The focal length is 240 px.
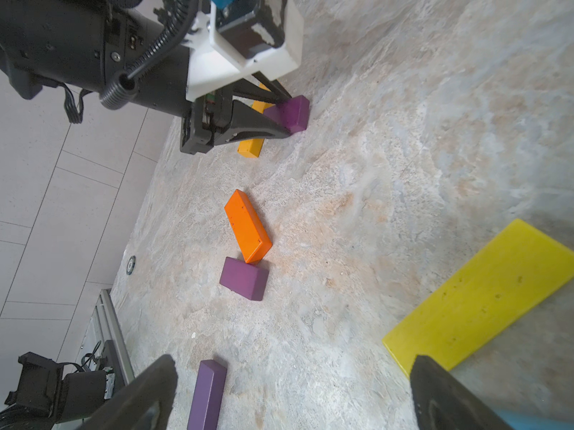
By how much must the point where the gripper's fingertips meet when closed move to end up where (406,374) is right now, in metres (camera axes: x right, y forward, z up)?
(0.062, 0.033, -0.026)

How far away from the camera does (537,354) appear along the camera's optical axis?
104 mm

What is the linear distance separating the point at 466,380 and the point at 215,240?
0.946 feet

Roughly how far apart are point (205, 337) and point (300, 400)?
15.1 centimetres

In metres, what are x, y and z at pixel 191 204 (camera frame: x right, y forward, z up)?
(-0.163, 0.419, 0.016)

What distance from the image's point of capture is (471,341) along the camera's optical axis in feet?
0.364

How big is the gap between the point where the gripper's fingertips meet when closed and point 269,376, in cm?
13.5

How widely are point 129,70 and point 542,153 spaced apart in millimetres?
260

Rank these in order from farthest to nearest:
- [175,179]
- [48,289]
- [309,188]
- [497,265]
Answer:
1. [48,289]
2. [175,179]
3. [309,188]
4. [497,265]

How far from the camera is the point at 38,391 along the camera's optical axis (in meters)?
0.344

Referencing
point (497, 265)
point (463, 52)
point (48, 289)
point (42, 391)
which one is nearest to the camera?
point (497, 265)

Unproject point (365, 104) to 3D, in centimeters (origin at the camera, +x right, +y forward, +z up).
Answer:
(7.0, 21.8, 9.1)

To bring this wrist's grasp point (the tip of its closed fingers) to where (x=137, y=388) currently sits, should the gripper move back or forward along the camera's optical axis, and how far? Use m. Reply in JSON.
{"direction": "back", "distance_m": 0.021}

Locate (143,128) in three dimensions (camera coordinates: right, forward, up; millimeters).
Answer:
(-380, 663, 212)

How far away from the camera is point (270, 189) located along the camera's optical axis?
10.97 inches

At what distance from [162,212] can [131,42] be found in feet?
1.179

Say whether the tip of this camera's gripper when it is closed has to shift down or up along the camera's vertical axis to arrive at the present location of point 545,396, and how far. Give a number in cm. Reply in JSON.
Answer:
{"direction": "down", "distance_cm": 1.8}

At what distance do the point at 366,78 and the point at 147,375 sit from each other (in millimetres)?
251

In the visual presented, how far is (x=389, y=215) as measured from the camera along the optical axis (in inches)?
6.78

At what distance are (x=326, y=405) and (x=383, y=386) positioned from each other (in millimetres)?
46

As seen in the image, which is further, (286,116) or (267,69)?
(286,116)

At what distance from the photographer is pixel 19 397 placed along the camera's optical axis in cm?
33.1

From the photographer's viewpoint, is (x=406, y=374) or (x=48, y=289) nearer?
(x=406, y=374)

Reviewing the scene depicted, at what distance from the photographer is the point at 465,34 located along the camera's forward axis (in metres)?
0.173

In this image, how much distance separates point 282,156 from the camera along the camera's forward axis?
0.280m

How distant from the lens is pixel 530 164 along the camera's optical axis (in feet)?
0.416
